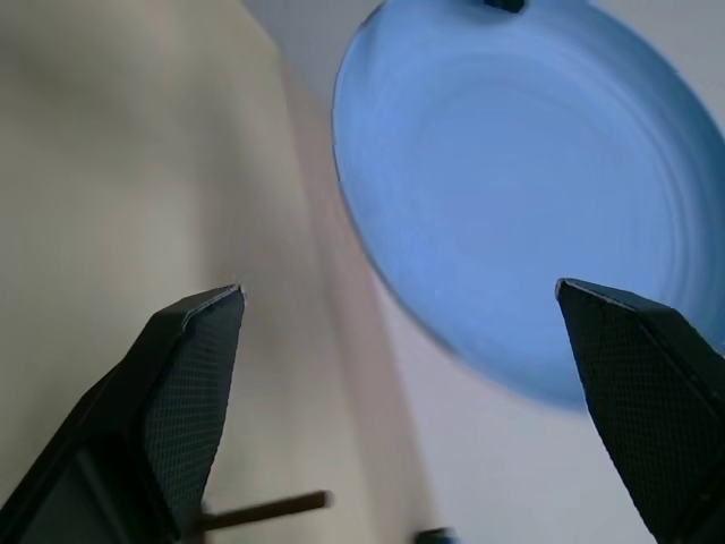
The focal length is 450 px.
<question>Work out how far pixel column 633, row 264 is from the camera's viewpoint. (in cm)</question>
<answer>19.1 centimetres.</answer>
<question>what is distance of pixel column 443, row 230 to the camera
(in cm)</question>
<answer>18.6 centimetres.</answer>
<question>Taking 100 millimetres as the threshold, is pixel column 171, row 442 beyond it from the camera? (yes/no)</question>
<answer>No.</answer>
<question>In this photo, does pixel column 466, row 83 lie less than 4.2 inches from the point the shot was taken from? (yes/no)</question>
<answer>No.</answer>
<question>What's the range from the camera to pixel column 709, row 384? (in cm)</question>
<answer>6.0 centimetres.</answer>
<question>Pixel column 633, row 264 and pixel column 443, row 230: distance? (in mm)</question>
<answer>85 millimetres.</answer>
